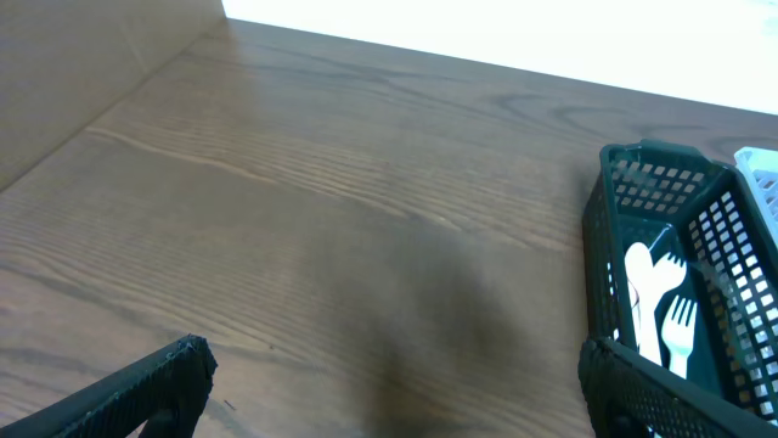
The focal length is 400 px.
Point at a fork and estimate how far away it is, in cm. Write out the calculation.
Pixel: (676, 329)
Endpoints: (662, 335), (693, 338)
Span in the image = sqrt((693 - 662)^2 + (338 - 335)^2) = 31 px
Real span: about 2.8 cm
Depth = focal length * real span / span in the image = 400 * 2.8 / 31 = 36.1 cm
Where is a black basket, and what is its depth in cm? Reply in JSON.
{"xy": [671, 201], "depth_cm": 41.2}
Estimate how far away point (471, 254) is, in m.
0.406
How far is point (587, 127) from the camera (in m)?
0.539
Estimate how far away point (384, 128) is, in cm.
53.1
